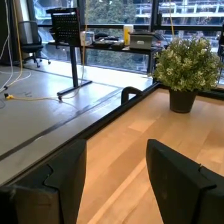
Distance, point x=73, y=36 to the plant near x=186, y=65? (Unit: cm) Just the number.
213.9
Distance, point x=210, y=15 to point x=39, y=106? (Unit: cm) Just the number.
287.6
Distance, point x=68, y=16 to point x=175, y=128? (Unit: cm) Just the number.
225.8
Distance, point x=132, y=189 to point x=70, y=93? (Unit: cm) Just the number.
285.2
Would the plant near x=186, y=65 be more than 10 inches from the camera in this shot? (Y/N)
Y
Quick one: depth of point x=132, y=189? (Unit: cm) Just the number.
36.7
